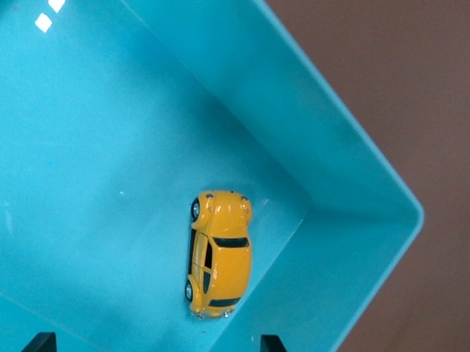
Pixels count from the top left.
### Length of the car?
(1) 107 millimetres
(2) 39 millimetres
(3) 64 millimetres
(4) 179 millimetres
1

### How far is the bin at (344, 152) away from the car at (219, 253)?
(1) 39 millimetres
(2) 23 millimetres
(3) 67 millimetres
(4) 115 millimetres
4

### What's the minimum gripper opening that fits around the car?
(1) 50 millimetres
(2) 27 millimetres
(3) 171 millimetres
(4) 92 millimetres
1

